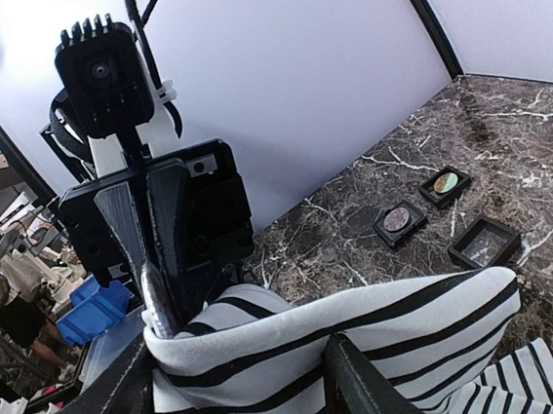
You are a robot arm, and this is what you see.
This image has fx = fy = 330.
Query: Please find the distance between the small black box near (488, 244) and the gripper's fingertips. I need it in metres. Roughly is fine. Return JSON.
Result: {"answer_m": 0.38}
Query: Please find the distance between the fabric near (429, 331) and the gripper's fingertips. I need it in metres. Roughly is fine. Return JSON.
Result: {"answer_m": 0.06}
